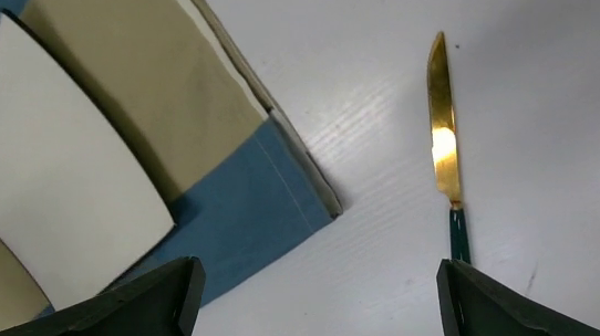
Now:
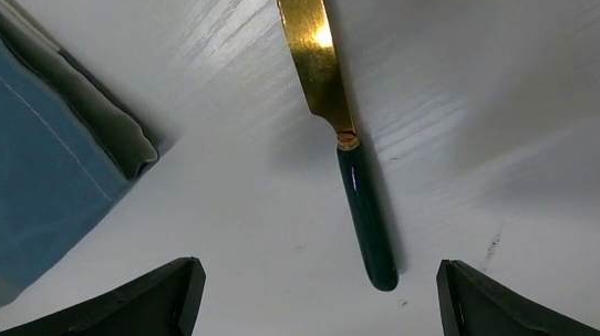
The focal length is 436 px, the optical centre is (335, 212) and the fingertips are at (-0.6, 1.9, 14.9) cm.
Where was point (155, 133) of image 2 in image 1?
[341, 198]
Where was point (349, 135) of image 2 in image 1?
[457, 203]
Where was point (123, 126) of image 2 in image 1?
[326, 192]
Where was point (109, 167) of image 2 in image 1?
[323, 211]
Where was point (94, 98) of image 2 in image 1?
[316, 176]
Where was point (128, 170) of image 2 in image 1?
[331, 214]
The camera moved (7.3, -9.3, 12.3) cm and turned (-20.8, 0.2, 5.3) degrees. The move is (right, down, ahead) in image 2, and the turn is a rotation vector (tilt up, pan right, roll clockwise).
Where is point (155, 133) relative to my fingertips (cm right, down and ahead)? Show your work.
Match in image 1: (341, 198)
Lens distortion: small
Corrected for the turn = (341, 198) rotated by (20.8, -0.2, -5.3) degrees = (331, 30)
Parallax in x = 331 - 155 = 176 px
Pixels from centre = 331 - 335 = -4 px
Depth = (focal length * move right - pixels from centre * move ahead) / parallax = (436 * 7.3 - (-4) * 12.3) / 176 = (3182.8 - (-49.2)) / 176 = 3232 / 176 = 18.4 cm
Right of the camera = (x - centre x) * depth / focal length = (155 - 335) * 18.4 / 436 = -7.6 cm
Down from the camera = (y - centre y) * depth / focal length = (133 - 212) * 18.4 / 436 = -3.3 cm
Offset = (right, down, depth) - fingertips = (-7.6, -3.3, 18.4) - (-0.6, 1.9, 14.9) = (-7.0, -5.2, 3.5) cm
Between the fingers? no
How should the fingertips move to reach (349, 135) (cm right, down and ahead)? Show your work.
Match in image 1: (457, 203)
Lens distortion: small
Corrected for the turn = (457, 203) rotated by (20.8, -0.2, -5.3) degrees = (456, 24)
Parallax in y = 24 - 135 = -111 px
Pixels from centre = 24 - 212 = -188 px
Depth = (focal length * move down - pixels from centre * move ahead) / parallax = (436 * (-9.3) - (-188) * 12.3) / (-111) = (-4054.8 - (-2312.4)) / (-111) = -1742.4 / (-111) = 15.7 cm
Right of the camera = (x - centre x) * depth / focal length = (349 - 335) * 15.7 / 436 = 0.5 cm
Down from the camera = (y - centre y) * depth / focal length = (135 - 212) * 15.7 / 436 = -2.8 cm
Offset = (right, down, depth) - fingertips = (0.5, -2.8, 15.7) - (-0.6, 1.9, 14.9) = (1.1, -4.7, 0.8) cm
Between the fingers? no
